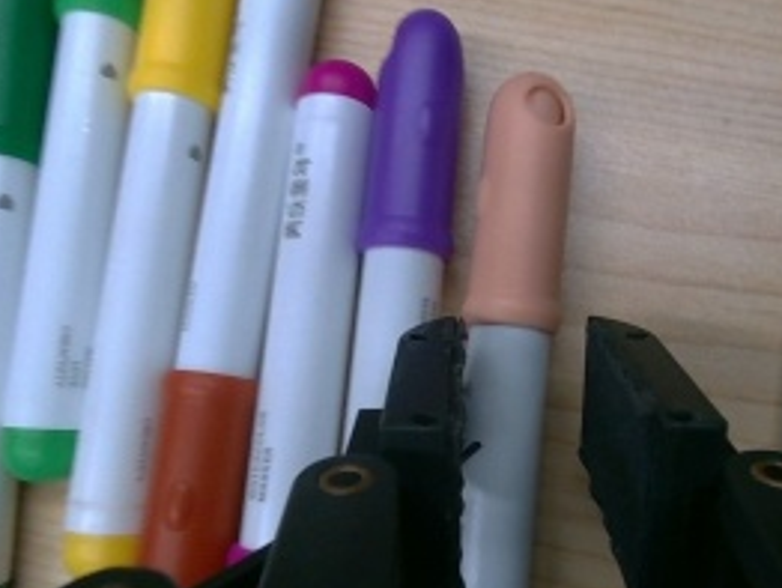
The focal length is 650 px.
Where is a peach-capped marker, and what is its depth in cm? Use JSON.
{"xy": [517, 177], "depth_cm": 10.9}
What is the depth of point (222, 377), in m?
0.114
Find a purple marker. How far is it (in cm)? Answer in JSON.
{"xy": [413, 132], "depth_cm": 11.6}
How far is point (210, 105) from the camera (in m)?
0.126
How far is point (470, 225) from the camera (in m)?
0.128
